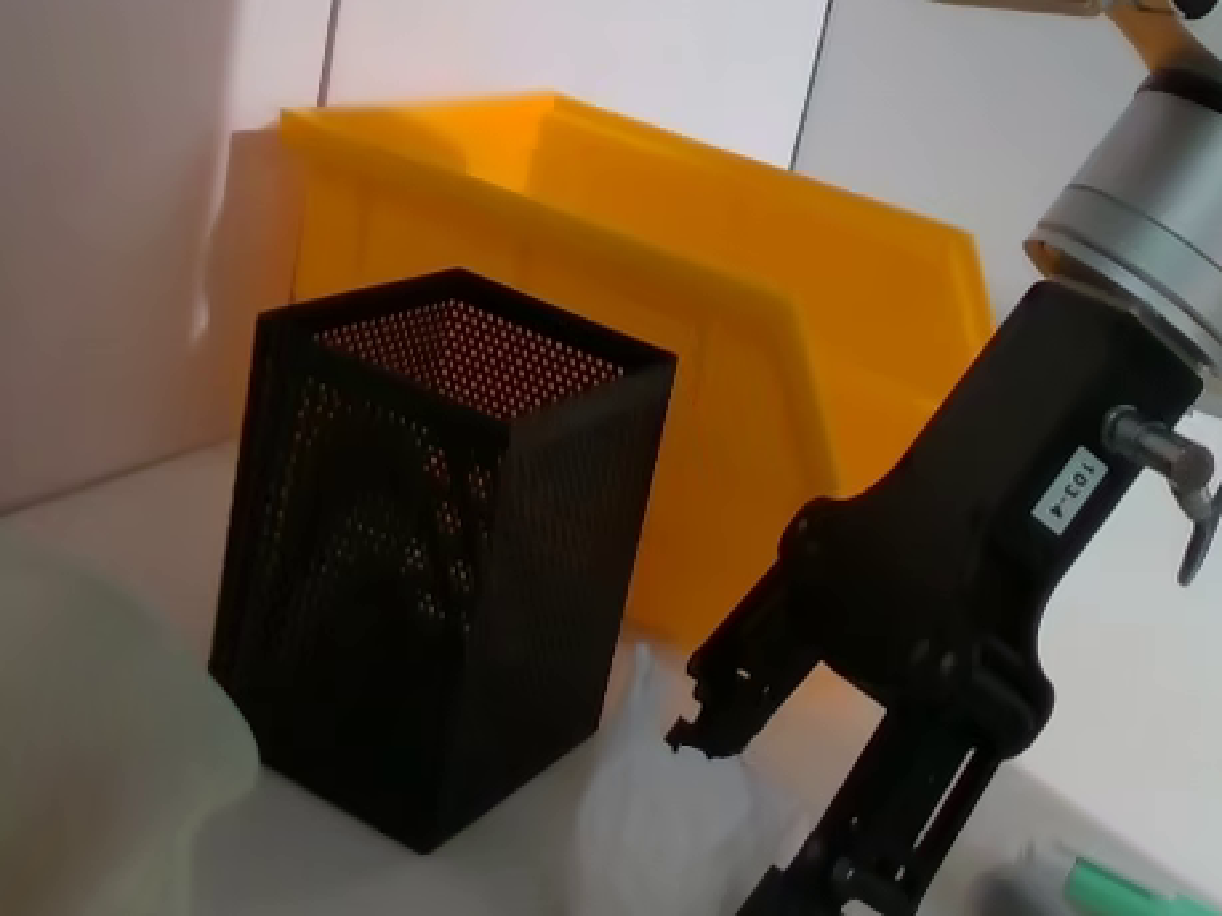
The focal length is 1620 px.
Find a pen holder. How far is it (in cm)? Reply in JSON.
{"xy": [440, 547], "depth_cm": 35.6}
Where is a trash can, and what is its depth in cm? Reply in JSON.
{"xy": [669, 280], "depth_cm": 45.2}
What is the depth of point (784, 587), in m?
0.34
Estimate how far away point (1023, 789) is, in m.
0.46
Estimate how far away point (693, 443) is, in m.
0.47
